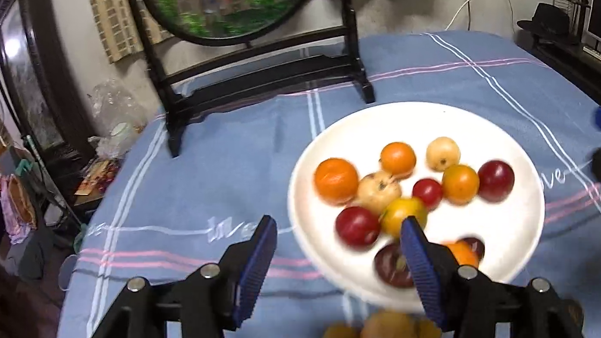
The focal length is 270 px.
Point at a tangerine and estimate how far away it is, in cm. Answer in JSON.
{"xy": [335, 176], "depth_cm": 24.3}
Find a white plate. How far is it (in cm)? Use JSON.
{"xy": [510, 227], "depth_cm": 20.5}
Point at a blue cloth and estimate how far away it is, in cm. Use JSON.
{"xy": [168, 216], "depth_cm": 27.6}
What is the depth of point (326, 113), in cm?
40.6
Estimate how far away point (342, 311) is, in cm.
18.7
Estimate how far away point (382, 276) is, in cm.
18.2
